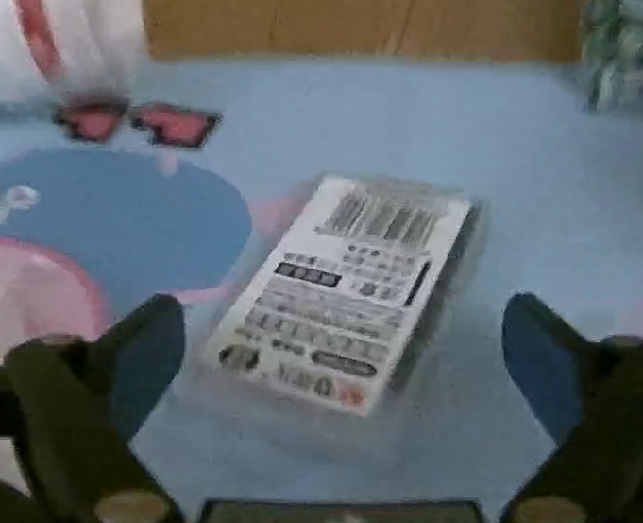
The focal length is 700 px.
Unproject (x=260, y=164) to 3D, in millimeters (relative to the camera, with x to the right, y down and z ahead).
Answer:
(-18, -29, 208)

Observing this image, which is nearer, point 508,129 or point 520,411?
point 520,411

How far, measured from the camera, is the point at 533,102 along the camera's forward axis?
221mm

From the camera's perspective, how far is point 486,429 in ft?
0.431

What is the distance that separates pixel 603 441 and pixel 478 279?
0.306 feet

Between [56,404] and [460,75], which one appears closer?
[56,404]

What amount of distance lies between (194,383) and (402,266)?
56 millimetres

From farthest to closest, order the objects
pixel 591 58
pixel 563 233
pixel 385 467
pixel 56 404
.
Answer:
1. pixel 591 58
2. pixel 563 233
3. pixel 385 467
4. pixel 56 404

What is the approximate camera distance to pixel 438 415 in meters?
0.135

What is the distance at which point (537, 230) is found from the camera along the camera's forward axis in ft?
0.567

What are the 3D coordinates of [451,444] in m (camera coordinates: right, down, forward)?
(0.024, 0.035, 0.130)

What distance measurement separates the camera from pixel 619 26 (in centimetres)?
19.5

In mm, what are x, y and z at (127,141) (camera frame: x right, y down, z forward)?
(-64, -38, 224)

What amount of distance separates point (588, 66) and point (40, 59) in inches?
7.27

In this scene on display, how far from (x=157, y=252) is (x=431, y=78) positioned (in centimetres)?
11.7

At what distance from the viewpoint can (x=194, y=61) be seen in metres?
0.268

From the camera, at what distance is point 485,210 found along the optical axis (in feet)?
0.593

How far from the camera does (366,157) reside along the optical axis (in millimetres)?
205

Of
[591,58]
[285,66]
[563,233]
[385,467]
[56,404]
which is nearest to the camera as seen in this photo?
[56,404]

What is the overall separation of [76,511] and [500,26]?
0.234m

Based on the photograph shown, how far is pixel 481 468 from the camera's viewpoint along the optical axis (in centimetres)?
12.5

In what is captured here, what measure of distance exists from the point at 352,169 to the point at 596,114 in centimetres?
8.2

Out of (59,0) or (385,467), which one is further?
(59,0)
